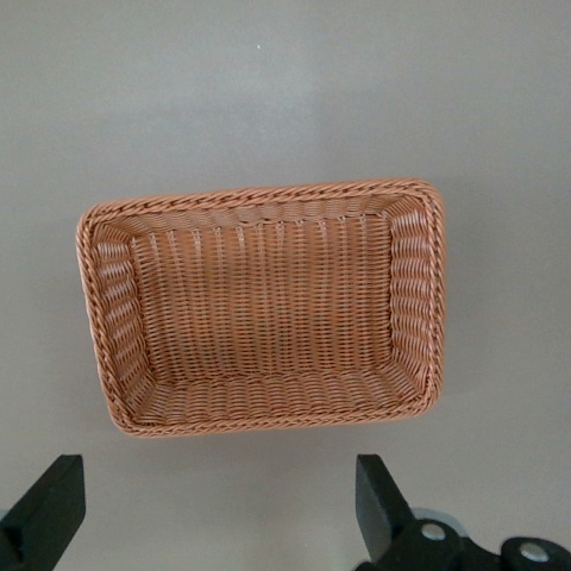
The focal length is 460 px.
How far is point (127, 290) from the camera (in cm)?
48.1
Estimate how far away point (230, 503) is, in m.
0.564
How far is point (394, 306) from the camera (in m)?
0.498
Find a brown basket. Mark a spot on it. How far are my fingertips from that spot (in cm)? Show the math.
Where the fingertips would meet: pixel (221, 465), depth ≈ 16.4 cm
Brown basket: pixel (282, 306), depth ≈ 50.4 cm
Forward = object depth - fingertip depth = 50.4 - 16.4 = 34.0 cm
Right of the fingertips ≈ 4.6 cm
Down from the fingertips ≈ -4.5 cm
Distance = √(forward² + right² + down²) = √(34.0² + 4.6² + (-4.5)²) = 34.6 cm
